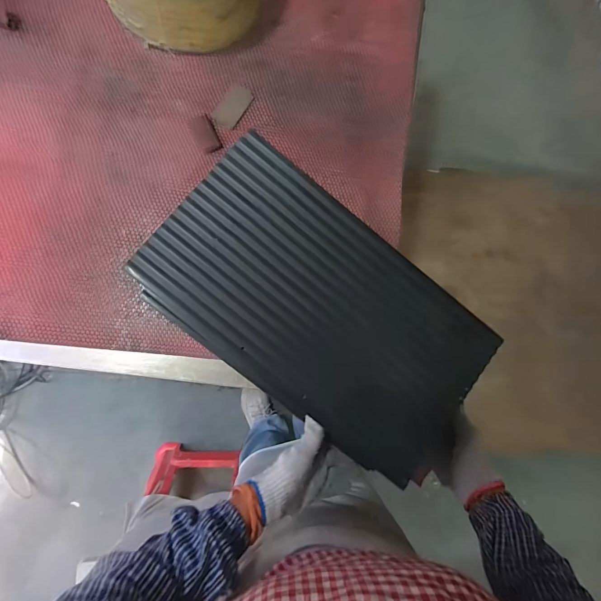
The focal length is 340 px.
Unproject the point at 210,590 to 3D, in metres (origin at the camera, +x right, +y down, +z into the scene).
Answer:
(-0.086, 0.280, 0.329)

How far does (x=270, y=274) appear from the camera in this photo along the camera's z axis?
1.429ft

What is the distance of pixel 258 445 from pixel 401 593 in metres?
0.727

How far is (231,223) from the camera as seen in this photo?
0.432m

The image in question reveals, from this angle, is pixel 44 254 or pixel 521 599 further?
pixel 44 254

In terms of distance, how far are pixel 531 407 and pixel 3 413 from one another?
189.8 cm

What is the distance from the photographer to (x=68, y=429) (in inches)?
46.93

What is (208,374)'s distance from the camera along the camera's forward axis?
527mm

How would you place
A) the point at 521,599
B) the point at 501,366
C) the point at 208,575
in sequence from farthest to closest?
1. the point at 501,366
2. the point at 521,599
3. the point at 208,575

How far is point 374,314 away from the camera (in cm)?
44.5

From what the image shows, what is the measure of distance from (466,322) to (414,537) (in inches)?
43.49

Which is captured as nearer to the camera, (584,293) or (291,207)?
(291,207)

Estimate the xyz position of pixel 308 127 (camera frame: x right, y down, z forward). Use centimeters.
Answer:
(1.4, -29.2, 57.8)

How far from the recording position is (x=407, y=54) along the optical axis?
590 millimetres

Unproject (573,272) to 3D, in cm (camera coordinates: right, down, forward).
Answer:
(109.7, -11.3, 137.3)

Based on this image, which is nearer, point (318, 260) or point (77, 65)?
point (318, 260)

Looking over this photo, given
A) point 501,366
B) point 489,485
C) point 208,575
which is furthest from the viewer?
point 501,366

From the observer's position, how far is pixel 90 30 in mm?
532

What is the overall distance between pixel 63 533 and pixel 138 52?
1417 mm

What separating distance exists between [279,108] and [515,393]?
1.360 m

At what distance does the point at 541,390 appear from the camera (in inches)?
50.11

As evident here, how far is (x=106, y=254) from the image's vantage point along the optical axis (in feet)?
1.740

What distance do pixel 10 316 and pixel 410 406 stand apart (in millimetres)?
576
